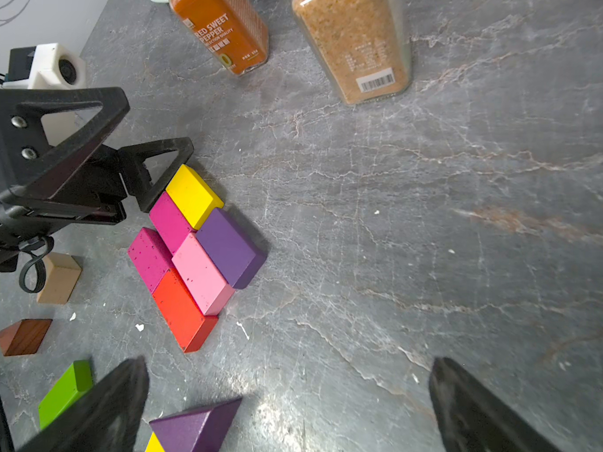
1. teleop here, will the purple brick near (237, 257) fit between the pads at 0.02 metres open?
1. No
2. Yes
1.
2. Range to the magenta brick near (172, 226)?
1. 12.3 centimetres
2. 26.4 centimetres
2.
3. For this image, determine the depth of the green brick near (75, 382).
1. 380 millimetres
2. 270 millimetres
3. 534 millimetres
2.
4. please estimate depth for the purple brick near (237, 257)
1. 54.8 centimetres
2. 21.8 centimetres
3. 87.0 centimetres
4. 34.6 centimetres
2.
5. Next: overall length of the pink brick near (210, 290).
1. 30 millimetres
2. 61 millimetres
2.
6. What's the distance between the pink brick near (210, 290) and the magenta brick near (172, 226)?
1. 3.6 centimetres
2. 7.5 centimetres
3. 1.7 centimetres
2.
